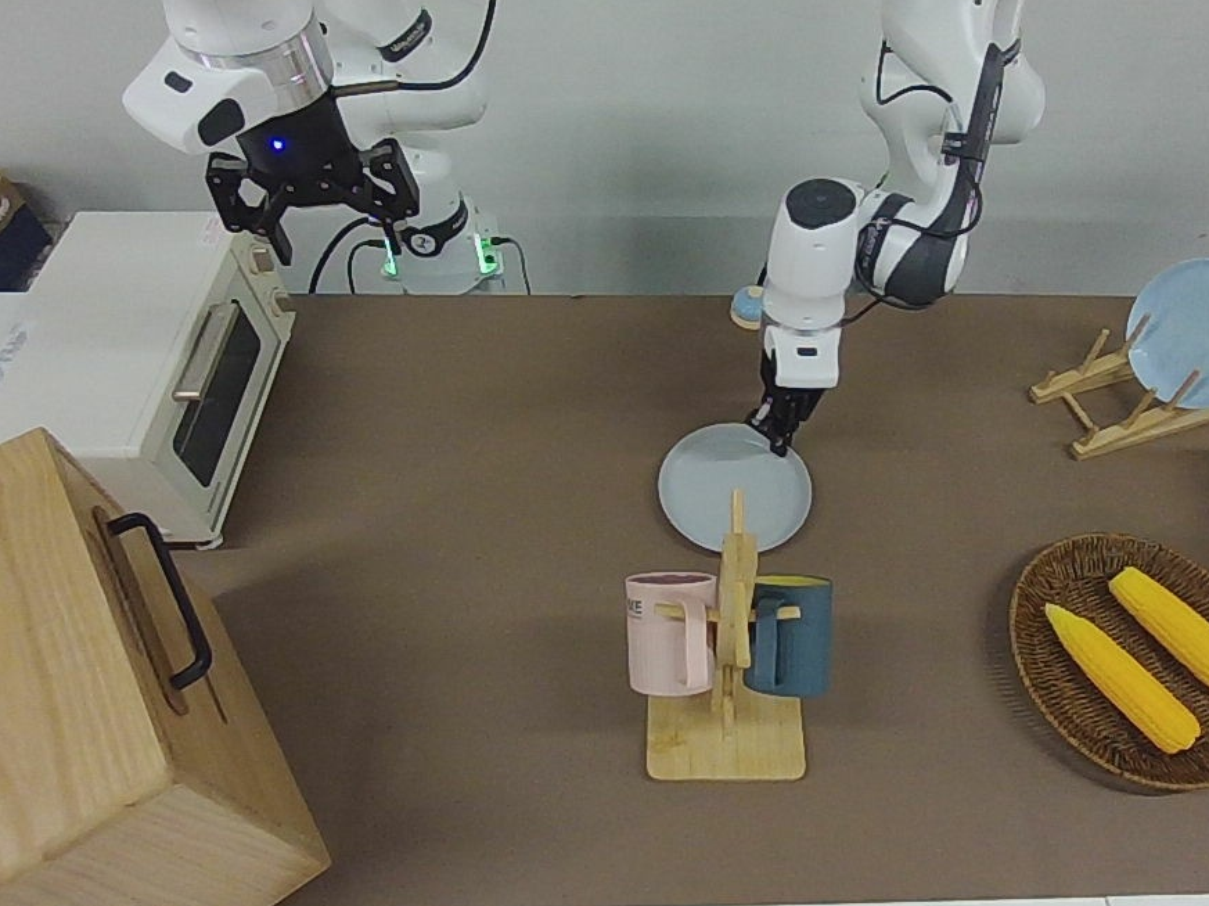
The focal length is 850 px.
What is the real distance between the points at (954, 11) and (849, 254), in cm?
24.6
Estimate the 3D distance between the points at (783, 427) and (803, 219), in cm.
28.8
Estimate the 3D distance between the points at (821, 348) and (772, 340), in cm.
5.3
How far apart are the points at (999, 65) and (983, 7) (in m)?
0.06
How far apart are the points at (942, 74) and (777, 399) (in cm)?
37.3
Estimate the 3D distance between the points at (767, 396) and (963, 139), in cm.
33.6
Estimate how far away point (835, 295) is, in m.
0.86
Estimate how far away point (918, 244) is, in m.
0.85
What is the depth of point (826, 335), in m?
0.90
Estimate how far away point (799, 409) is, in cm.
102.2
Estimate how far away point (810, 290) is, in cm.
85.1
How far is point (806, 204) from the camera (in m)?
0.82
